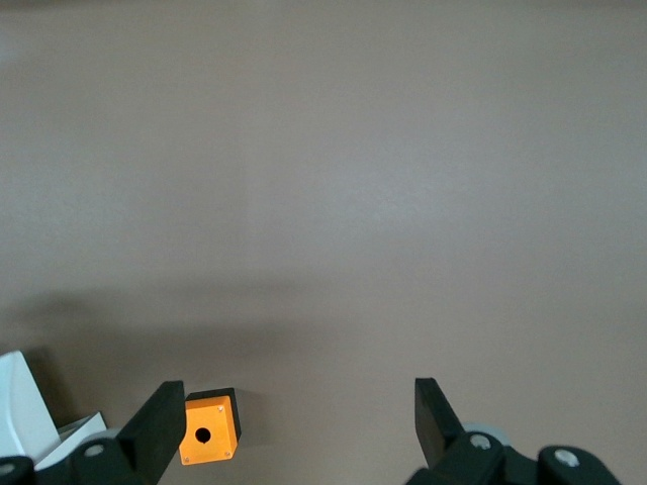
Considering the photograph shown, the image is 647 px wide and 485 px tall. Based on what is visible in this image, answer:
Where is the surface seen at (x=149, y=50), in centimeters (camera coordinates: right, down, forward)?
(-26.3, -28.9, 57.6)

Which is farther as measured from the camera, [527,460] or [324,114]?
[324,114]

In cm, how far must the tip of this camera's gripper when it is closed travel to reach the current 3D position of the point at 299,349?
44.9

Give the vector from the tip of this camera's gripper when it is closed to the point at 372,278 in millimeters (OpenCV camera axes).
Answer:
(81, -8, 430)

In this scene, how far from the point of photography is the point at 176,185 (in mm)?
587

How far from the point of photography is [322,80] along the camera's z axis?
57.9cm

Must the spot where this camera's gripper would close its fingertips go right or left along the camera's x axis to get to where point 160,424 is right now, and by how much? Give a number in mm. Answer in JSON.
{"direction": "left", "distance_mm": 43}

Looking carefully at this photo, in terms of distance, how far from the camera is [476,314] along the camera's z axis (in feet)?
1.958

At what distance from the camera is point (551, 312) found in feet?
1.955

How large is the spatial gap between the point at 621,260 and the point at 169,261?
0.689 m

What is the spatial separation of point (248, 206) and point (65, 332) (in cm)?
34.5

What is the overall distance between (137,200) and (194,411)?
1.049 feet

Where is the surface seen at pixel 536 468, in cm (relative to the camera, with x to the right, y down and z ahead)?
(5.4, 5.7, 9.9)

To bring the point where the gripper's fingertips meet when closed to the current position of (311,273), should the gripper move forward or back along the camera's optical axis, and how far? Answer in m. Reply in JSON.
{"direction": "forward", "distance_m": 0.430}

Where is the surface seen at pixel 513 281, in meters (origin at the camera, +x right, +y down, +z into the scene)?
(0.285, 0.057, 0.594)

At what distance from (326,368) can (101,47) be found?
58.8 cm

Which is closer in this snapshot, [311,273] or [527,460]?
[527,460]

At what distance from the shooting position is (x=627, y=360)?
59.9 centimetres

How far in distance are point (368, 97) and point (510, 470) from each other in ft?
1.821

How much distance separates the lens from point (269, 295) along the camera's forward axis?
0.595 meters

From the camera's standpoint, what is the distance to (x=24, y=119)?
581mm

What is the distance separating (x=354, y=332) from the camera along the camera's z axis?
0.599m

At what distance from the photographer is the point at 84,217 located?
1.933 feet

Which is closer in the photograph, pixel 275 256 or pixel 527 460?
pixel 527 460

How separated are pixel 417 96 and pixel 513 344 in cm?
40.4
